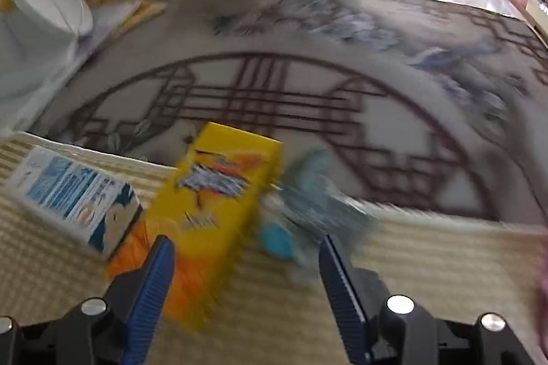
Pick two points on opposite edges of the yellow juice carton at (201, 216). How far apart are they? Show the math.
True size ≈ 6.2 cm
Edges: (158, 189), (244, 244)
Size in pixels = √((244 - 158)² + (244 - 189)²) = 102 px
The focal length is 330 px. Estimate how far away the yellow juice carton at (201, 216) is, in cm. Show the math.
Depth = focal length × true size / size in pixels = 330 × 6.2 / 102 = 20.1 cm
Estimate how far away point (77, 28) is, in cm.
38.8
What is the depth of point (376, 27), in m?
0.385
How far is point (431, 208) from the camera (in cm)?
21.7
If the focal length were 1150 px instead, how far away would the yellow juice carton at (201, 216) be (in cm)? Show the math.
Depth = focal length × true size / size in pixels = 1150 × 6.2 / 102 = 69.9 cm
